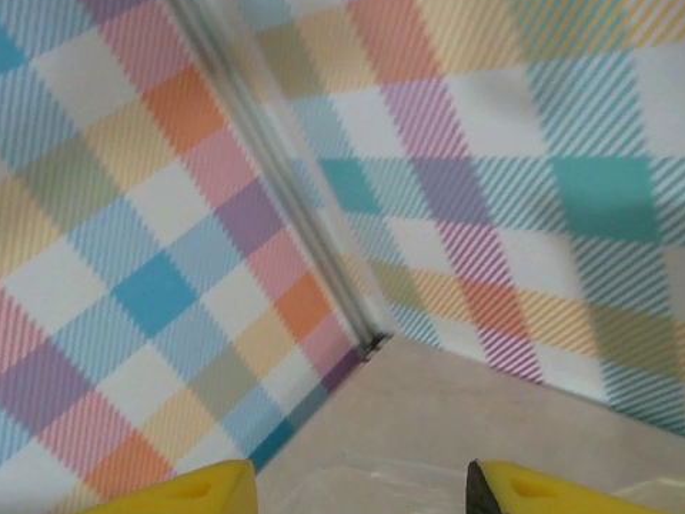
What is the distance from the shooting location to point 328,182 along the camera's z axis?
31.00 inches

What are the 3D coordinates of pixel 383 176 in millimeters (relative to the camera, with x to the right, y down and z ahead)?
(50, -99, 693)

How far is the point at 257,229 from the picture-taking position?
32.92 inches

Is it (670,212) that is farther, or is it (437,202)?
(437,202)

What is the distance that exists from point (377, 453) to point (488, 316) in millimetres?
239

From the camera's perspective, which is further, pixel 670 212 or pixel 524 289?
pixel 524 289

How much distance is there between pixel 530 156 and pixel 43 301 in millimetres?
563

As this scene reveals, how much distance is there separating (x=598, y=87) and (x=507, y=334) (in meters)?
0.372

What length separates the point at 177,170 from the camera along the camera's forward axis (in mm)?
746

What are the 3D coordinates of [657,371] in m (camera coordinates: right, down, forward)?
(0.330, 0.120, 0.574)

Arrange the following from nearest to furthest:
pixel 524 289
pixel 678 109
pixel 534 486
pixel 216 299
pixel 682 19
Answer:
pixel 534 486, pixel 682 19, pixel 678 109, pixel 524 289, pixel 216 299

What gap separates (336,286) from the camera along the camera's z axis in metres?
0.931

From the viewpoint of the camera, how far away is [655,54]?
0.387 m

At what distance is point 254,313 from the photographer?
85.2cm

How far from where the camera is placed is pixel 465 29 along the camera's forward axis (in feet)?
1.578

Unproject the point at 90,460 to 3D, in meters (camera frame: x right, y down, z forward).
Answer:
(-0.325, 0.263, 0.717)

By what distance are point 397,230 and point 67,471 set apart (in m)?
0.522

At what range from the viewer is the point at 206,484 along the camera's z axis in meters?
0.080

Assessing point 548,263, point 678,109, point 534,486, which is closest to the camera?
point 534,486

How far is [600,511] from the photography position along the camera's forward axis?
0.069 metres

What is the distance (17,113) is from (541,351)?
0.668 m

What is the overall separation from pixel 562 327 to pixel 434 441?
22.8 centimetres

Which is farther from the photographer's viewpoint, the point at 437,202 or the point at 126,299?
the point at 126,299
